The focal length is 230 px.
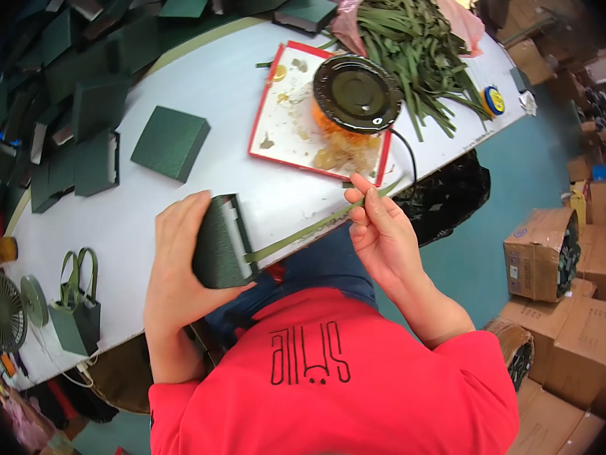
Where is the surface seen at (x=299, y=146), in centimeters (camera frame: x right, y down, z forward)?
(-0.5, -11.3, 31.4)

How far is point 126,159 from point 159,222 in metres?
0.179

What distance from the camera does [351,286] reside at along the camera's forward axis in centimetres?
41.8

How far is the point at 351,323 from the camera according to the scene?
263 millimetres

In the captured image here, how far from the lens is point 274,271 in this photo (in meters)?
0.586

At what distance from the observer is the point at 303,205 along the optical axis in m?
0.323

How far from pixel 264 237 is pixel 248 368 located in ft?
0.574

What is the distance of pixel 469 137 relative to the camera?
0.357 metres

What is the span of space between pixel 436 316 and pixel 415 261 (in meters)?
0.098

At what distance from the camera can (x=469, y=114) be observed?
0.359m

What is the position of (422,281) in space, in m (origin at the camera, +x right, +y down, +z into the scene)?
(0.145, 0.065, 0.251)

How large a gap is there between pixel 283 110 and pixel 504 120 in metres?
0.545

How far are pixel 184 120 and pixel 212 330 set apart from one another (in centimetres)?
41.8

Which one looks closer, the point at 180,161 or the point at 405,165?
the point at 180,161

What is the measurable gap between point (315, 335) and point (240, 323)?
0.220 m

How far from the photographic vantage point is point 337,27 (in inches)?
11.21

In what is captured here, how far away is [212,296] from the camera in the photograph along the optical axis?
8.93 inches

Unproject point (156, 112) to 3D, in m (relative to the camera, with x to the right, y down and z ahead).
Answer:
(-0.210, -0.164, 0.255)

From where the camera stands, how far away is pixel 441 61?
324 mm
